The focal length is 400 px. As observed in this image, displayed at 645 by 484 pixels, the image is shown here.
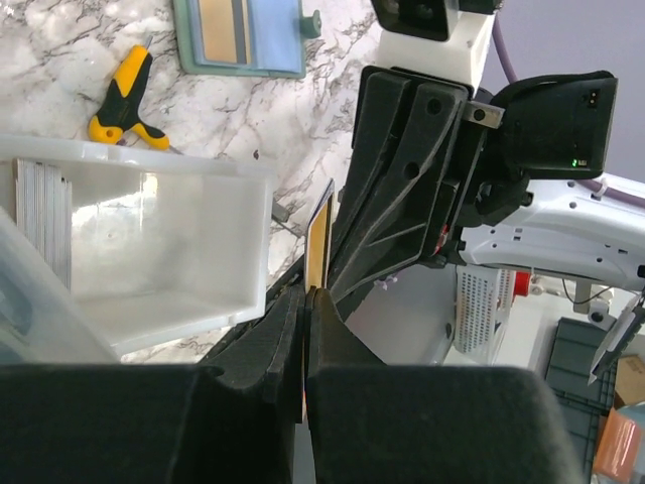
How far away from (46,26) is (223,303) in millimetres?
216

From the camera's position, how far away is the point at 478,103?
0.204 metres

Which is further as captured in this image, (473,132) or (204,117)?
(204,117)

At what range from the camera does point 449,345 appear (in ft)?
3.510

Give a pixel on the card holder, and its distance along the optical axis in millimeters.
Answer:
[241, 35], 348 millimeters

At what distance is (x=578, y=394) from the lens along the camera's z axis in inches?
86.25

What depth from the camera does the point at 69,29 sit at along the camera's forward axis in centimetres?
25.2

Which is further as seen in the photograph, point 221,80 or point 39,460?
point 221,80

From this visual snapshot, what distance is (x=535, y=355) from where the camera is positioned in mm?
2452

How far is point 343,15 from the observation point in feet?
1.567

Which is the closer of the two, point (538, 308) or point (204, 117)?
point (204, 117)

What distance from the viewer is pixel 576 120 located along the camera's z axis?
0.235 m

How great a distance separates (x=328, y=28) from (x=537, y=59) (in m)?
0.377

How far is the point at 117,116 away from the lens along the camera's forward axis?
26.9cm

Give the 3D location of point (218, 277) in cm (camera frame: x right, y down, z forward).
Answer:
(-9.3, 2.7, 34.2)

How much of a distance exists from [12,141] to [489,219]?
0.332 metres

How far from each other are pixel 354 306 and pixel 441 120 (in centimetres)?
43.9

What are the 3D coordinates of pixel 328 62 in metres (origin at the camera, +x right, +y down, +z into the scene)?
(0.003, -0.220, 0.469)
